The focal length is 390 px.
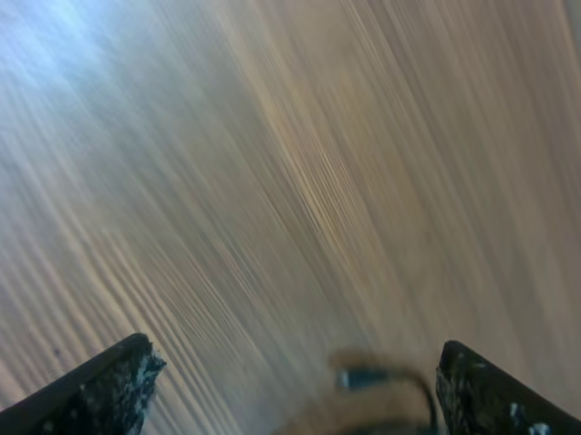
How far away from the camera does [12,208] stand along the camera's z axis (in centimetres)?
22.3

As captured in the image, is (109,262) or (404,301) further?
(404,301)

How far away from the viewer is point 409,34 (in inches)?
13.04

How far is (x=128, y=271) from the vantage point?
249mm

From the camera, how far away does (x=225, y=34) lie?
0.27 metres

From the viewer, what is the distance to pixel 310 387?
30.5 centimetres

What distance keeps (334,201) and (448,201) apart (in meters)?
0.12

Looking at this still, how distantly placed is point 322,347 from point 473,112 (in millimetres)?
257

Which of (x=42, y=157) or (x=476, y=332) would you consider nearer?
(x=42, y=157)

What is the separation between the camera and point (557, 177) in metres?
0.42

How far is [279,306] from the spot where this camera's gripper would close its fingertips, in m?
0.20

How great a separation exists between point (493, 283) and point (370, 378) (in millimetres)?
162

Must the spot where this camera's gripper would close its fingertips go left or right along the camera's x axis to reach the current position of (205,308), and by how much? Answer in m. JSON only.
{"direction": "left", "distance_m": 0.060}

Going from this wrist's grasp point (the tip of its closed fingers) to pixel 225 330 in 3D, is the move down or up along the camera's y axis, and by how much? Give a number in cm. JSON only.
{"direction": "down", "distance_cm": 4.5}

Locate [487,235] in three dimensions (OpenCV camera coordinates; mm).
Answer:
(193, 17, 379)

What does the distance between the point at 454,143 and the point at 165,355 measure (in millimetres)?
299

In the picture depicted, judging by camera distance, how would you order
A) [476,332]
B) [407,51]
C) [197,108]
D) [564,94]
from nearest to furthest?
[197,108] → [407,51] → [476,332] → [564,94]

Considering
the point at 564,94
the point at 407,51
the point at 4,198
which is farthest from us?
the point at 564,94

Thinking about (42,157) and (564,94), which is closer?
(42,157)

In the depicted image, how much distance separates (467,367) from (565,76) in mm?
470

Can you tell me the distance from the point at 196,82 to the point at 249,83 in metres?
0.04

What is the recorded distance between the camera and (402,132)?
0.33m

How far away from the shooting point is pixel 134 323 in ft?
0.83

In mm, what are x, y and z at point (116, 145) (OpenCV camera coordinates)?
(-106, -44, 243)

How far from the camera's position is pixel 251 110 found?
277 millimetres

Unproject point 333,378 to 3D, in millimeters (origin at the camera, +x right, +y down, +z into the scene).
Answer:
(35, 130, 313)

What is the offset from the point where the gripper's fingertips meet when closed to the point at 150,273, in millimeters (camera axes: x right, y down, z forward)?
(-91, 2, 159)
